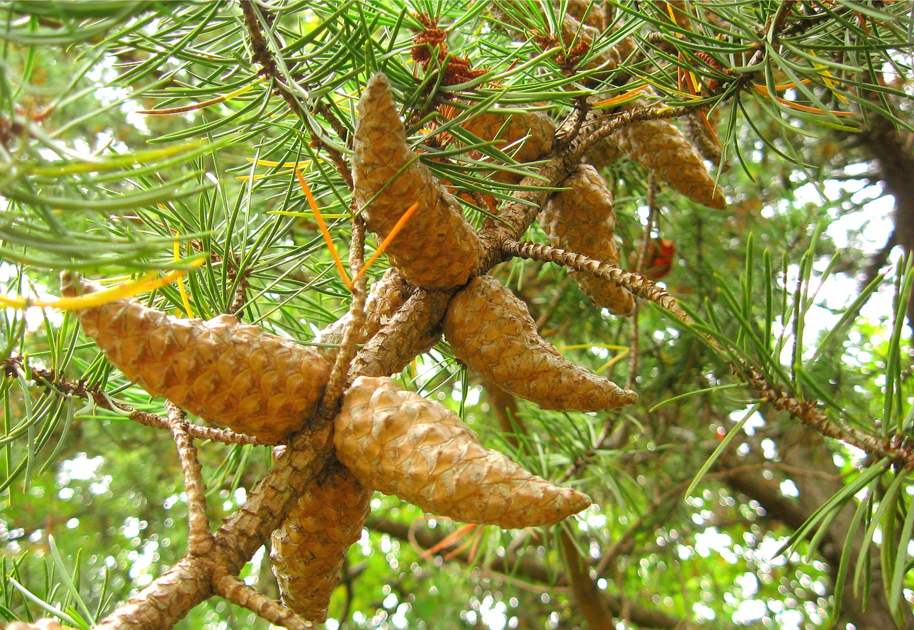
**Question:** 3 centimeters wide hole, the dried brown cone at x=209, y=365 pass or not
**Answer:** yes

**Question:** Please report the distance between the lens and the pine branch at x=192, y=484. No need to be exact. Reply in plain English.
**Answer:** The pine branch at x=192, y=484 is at a depth of 16 centimeters.

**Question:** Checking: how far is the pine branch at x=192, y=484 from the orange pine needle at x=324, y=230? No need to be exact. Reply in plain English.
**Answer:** Straight-line distance, the pine branch at x=192, y=484 to the orange pine needle at x=324, y=230: 5 centimeters.

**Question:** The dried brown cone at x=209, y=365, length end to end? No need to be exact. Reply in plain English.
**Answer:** Taking its longest dimension, the dried brown cone at x=209, y=365 measures about 5 centimeters.

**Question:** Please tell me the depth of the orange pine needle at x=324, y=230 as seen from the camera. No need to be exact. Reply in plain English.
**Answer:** The orange pine needle at x=324, y=230 has a depth from the camera of 16 centimeters.

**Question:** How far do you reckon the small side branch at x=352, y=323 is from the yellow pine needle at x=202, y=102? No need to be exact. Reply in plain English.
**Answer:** The straight-line distance between the small side branch at x=352, y=323 and the yellow pine needle at x=202, y=102 is 7 centimeters.

